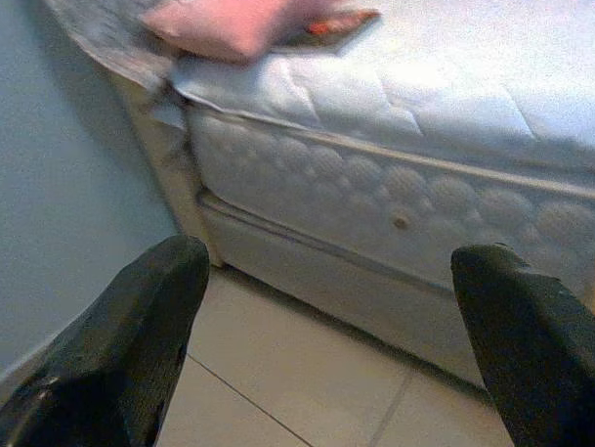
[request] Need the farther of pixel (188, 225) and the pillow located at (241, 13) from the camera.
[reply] Pixel (188, 225).
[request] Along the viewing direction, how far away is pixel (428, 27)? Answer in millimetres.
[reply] 664 millimetres or so.
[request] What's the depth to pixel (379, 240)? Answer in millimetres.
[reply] About 642 millimetres.
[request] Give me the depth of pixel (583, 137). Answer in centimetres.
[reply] Somewhere near 41.2 centimetres.
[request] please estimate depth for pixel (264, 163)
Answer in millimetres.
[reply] That's 748 millimetres.
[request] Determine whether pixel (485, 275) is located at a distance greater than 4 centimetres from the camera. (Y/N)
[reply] Y.
